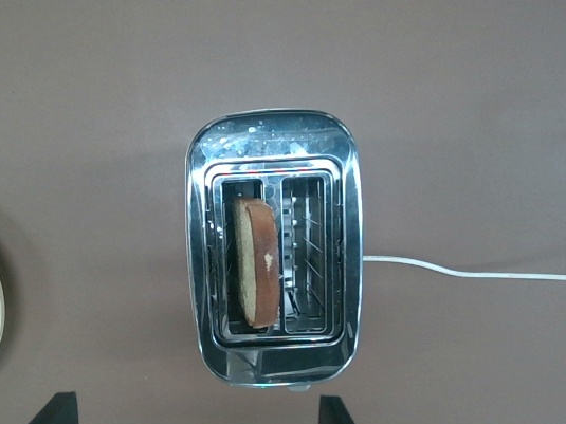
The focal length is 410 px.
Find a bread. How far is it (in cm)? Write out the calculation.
Pixel: (254, 219)
Endpoints: (253, 199), (262, 326)
Size in the image = sqrt((262 - 253)^2 + (326 - 199)^2) = 127 px
Real size ≈ 10.3 cm
Depth = focal length * real size / size in the image = 410 * 10.3 / 127 = 33.3 cm
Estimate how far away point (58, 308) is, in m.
0.566
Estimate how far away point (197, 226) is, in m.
0.362
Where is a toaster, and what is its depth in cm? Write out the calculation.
Pixel: (292, 159)
Endpoints: (271, 110), (278, 385)
Size in the image = sqrt((278 - 271)^2 + (385 - 110)^2) = 275 px
Real size ≈ 24.6 cm
Depth = focal length * real size / size in the image = 410 * 24.6 / 275 = 36.7 cm
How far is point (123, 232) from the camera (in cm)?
54.5
